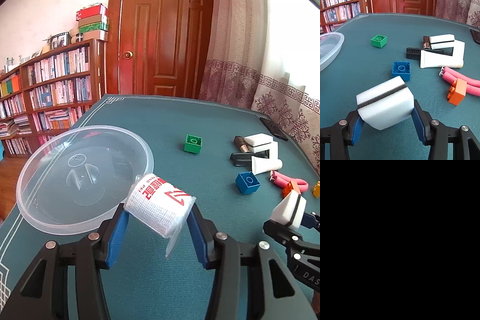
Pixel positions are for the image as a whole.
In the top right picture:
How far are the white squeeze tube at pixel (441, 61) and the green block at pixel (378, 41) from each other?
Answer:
15.8 cm
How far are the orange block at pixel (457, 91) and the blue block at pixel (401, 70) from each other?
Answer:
10.7 cm
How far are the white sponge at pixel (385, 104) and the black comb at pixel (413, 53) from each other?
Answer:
16.6 cm
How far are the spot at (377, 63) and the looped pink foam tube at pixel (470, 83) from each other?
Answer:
20.1 cm
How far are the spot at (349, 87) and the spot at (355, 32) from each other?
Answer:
26.8 cm
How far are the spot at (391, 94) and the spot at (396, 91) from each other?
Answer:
0.5 cm
